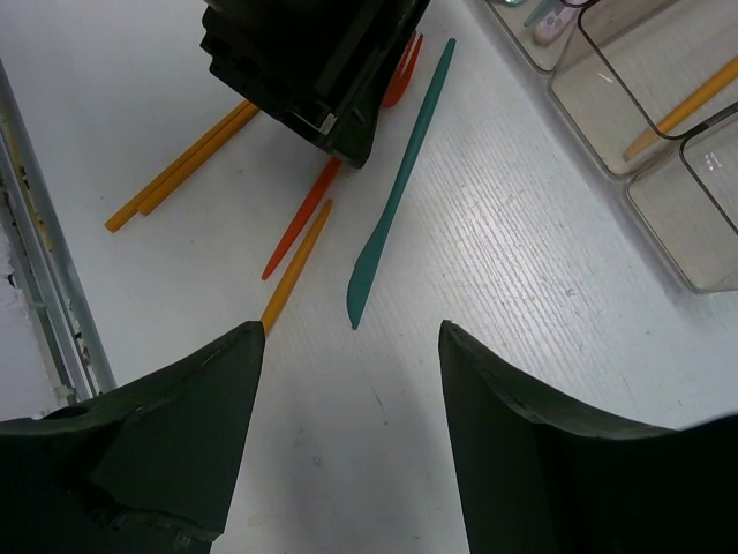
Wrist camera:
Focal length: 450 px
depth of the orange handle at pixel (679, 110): 25.6 cm
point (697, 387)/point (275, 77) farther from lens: Point (697, 387)
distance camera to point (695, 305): 25.0 cm
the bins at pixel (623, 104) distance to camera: 26.5 cm
